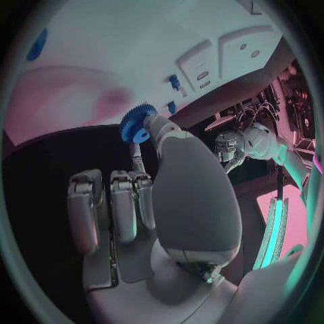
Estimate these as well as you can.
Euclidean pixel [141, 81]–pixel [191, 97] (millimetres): 160
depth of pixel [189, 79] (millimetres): 127
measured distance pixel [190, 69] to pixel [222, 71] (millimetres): 82
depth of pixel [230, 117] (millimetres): 1112
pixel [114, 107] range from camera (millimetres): 139
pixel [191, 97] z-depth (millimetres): 216
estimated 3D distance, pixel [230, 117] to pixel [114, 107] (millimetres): 1611
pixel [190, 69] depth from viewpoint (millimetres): 105
